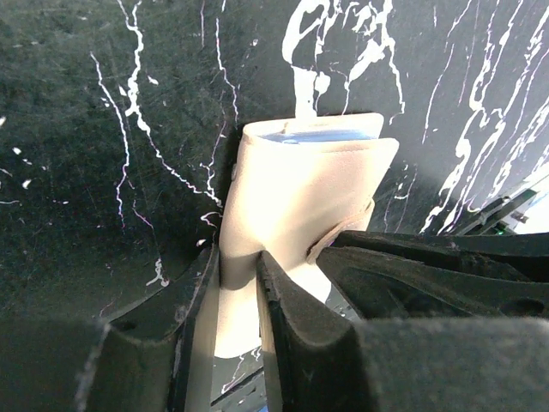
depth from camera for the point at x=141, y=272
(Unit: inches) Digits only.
5.0

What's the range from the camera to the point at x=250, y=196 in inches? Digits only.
5.0

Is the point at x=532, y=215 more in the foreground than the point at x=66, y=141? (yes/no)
no

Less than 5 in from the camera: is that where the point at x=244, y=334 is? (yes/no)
no

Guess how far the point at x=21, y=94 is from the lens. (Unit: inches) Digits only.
3.0

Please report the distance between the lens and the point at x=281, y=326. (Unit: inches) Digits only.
3.0

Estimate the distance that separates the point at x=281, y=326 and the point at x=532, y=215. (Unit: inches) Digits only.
22.1

